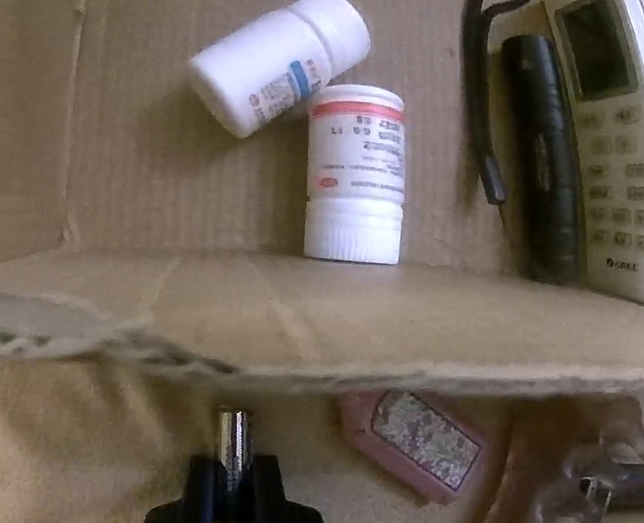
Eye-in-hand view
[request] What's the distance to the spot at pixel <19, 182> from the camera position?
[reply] 8.5 cm
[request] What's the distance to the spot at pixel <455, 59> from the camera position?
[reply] 14.5 cm
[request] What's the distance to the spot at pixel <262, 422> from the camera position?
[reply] 11.2 cm
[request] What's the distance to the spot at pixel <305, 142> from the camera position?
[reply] 13.3 cm
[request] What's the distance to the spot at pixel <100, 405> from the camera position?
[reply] 10.2 cm
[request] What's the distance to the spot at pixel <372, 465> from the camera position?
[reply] 11.6 cm
